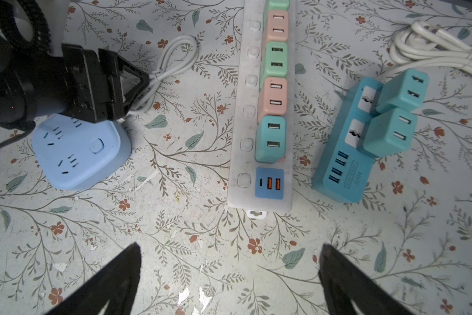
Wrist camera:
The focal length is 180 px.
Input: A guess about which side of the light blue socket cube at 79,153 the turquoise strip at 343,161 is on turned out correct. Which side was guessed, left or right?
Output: right
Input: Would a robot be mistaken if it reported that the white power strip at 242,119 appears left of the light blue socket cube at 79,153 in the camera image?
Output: yes
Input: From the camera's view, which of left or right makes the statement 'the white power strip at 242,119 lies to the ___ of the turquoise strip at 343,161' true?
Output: left
